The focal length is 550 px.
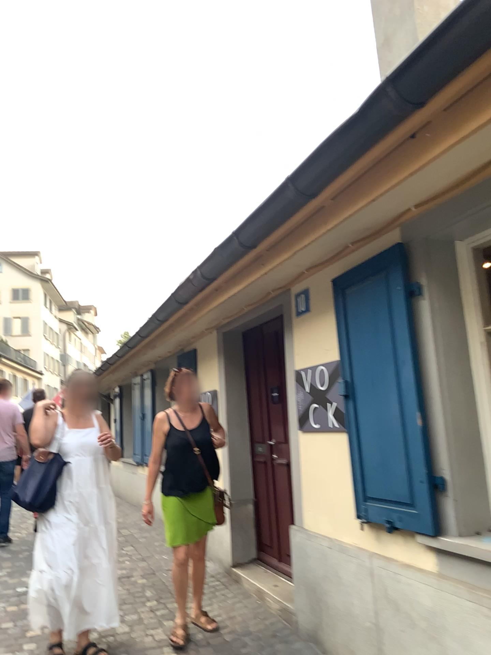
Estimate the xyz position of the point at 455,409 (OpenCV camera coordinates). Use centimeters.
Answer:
(86, 35, 226)

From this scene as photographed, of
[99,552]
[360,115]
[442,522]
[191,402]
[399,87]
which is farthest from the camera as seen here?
[191,402]

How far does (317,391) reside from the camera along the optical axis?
3186 mm

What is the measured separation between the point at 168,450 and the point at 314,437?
3.38 ft

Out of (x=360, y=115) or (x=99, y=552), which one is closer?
(x=360, y=115)

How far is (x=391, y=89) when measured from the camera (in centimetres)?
175

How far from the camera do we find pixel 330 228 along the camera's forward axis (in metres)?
2.51

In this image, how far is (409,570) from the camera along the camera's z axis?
2.38 m

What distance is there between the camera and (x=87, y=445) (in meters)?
3.23

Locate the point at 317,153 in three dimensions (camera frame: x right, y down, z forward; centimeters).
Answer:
(28, -68, 216)

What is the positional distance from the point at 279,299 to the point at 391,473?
1.71m

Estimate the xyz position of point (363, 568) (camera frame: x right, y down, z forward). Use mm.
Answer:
(577, 1197, 2703)

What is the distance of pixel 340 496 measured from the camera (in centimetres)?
295

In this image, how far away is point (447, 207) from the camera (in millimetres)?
2215

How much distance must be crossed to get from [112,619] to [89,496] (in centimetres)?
82

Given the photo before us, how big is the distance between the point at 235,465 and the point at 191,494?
1260 millimetres

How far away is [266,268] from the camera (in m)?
3.19

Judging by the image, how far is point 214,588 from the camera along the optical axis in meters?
4.18

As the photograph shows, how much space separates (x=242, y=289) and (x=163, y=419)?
1.04 metres

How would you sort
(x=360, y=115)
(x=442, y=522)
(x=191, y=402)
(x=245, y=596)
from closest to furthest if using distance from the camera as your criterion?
(x=360, y=115), (x=442, y=522), (x=191, y=402), (x=245, y=596)

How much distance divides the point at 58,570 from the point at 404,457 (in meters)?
2.05

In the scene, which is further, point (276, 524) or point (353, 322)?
point (276, 524)

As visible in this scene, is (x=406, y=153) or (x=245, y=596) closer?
(x=406, y=153)
